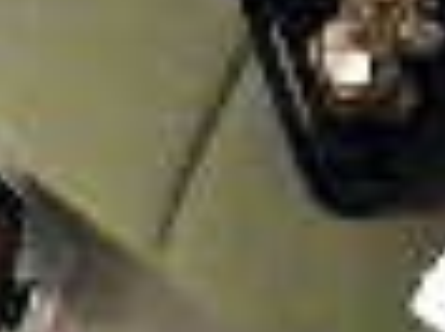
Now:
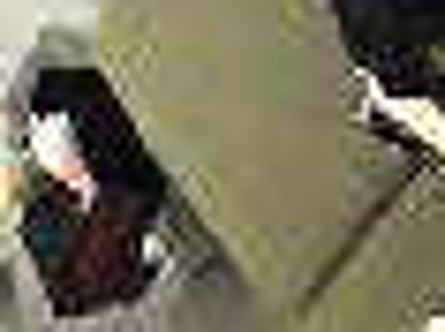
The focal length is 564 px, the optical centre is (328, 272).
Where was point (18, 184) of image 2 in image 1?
out of view
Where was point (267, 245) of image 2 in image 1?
[120, 199]
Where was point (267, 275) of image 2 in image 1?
[125, 224]
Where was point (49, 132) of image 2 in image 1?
out of view
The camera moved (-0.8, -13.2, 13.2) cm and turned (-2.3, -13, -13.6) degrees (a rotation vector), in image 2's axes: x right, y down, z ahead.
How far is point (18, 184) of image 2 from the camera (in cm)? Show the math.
Match in image 1: out of view, so can't triangulate
Estimated depth: about 123.9 cm
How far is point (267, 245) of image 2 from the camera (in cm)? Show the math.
Match in image 1: (120, 199)
Lens distortion: too large to triangulate
Estimated depth: about 58.8 cm
